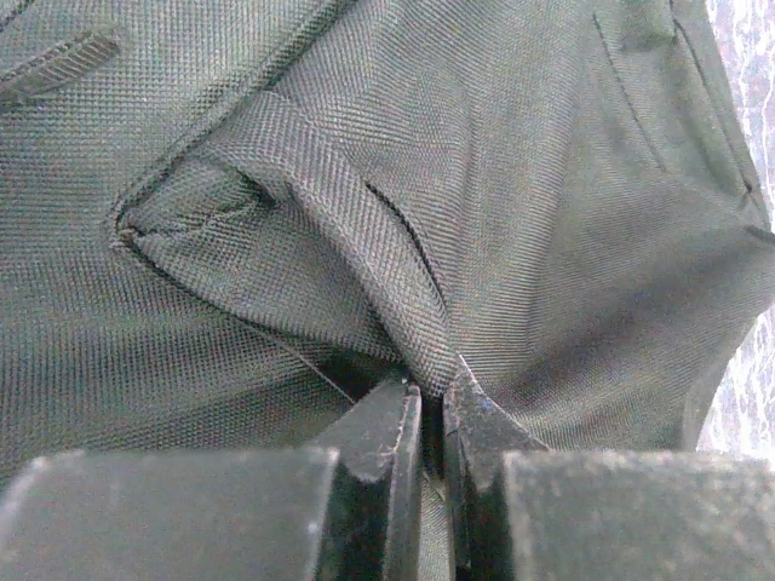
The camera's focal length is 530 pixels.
The bag at [288, 196] right of the gripper? True or false?
Answer:
false
Tell me the along-axis distance from the gripper's tips to the bag at [288, 196]. (Unit: centimeters) Digits only.
Answer:
0.6
